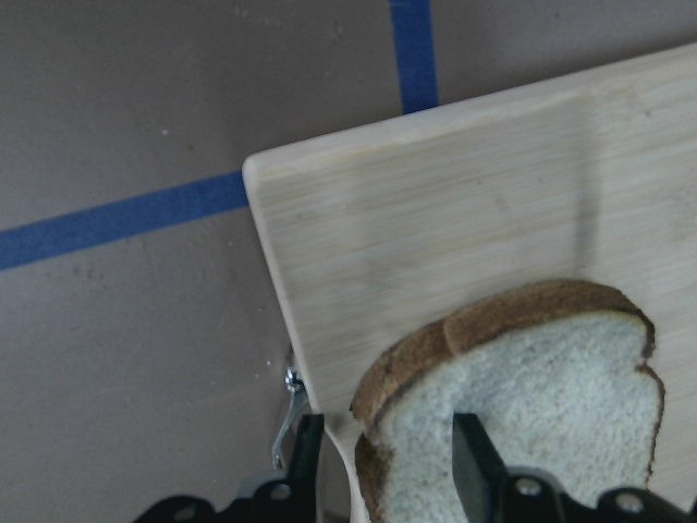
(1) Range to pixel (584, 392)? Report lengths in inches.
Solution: 6.2 in
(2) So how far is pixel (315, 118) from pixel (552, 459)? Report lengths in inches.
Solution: 5.3 in
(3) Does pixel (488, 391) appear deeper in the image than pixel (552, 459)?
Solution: No
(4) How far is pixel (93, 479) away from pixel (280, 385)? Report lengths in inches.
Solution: 2.7 in
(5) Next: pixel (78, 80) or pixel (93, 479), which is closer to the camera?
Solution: Pixel (78, 80)
